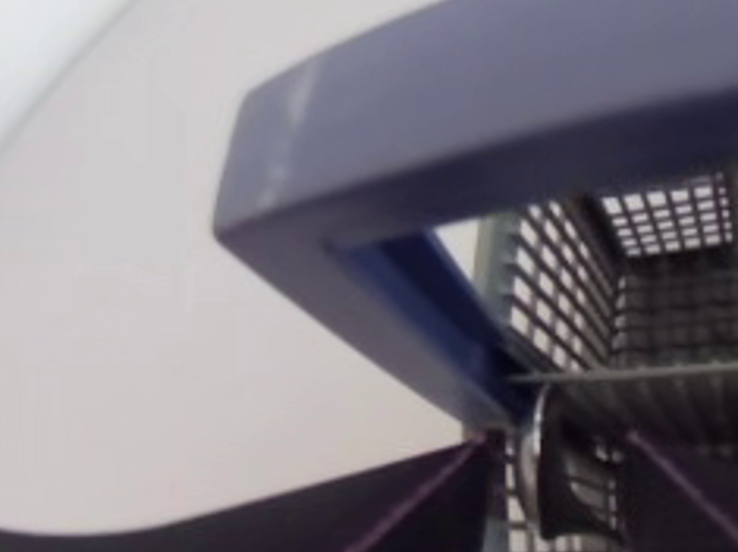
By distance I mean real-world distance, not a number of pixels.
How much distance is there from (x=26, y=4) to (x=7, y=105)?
0.09 meters

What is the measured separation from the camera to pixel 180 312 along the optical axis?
36.4 cm

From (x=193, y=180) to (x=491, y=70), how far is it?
0.37 meters

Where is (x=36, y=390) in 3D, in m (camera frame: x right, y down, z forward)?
(-0.214, 0.069, 0.412)

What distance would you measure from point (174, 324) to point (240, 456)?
0.09m

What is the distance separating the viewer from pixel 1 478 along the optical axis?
0.41 m

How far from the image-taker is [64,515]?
36.4 centimetres

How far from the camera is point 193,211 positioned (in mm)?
388

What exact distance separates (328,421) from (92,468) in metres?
0.16

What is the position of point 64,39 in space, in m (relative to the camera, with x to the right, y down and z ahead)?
(-0.264, -0.190, 0.536)

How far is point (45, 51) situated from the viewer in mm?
534

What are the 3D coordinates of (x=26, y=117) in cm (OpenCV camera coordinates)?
(-30.2, -13.0, 55.5)

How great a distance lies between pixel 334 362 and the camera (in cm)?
30.5

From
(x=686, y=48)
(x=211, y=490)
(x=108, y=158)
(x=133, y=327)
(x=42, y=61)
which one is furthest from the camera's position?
(x=42, y=61)

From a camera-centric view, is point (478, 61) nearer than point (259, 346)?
Yes

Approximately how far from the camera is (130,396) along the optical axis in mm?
364

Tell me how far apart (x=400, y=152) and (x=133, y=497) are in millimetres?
337

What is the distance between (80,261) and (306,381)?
206 millimetres

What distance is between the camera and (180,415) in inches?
13.43

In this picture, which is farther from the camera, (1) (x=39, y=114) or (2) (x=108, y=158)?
(1) (x=39, y=114)

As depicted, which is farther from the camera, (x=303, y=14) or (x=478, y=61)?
(x=303, y=14)

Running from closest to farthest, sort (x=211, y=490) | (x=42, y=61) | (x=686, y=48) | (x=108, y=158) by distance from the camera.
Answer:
1. (x=686, y=48)
2. (x=211, y=490)
3. (x=108, y=158)
4. (x=42, y=61)

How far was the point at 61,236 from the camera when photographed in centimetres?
45.2
